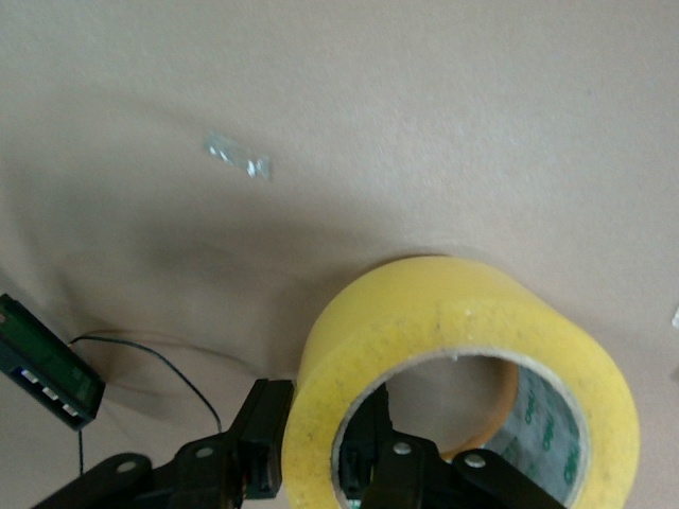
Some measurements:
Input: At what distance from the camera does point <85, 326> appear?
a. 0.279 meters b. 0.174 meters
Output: b. 0.174 meters
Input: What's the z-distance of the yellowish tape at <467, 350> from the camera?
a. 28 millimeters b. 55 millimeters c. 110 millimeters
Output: c. 110 millimeters
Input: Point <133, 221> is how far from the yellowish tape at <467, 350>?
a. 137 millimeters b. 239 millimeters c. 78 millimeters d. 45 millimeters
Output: a. 137 millimeters
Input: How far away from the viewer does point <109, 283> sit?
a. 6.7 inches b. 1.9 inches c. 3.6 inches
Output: a. 6.7 inches
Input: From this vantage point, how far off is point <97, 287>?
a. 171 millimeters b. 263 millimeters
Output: a. 171 millimeters
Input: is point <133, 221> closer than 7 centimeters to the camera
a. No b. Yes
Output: a. No
